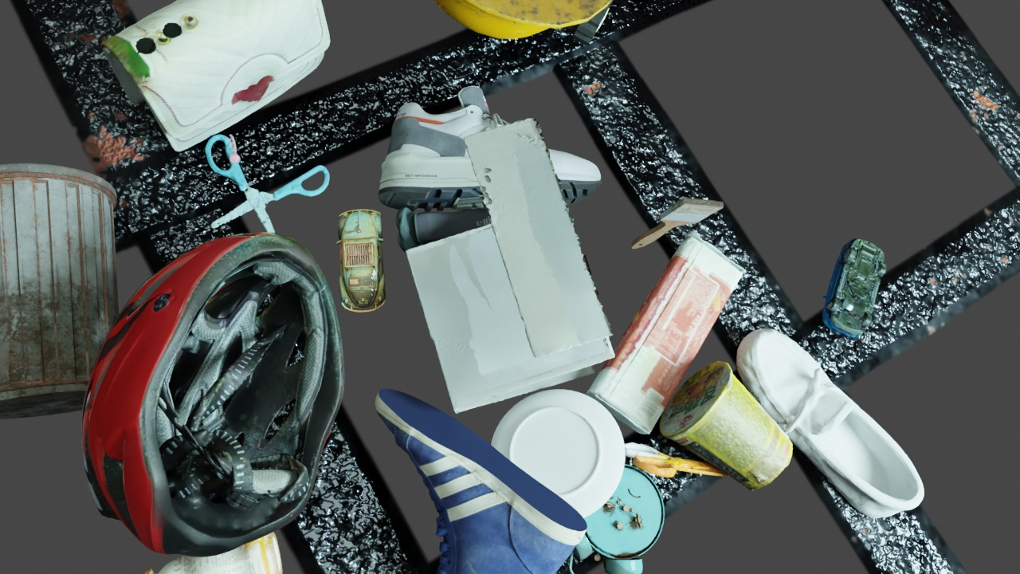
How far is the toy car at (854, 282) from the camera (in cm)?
85.4
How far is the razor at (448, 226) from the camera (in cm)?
77.8
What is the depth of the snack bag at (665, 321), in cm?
79.6
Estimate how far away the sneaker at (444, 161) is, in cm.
78.6
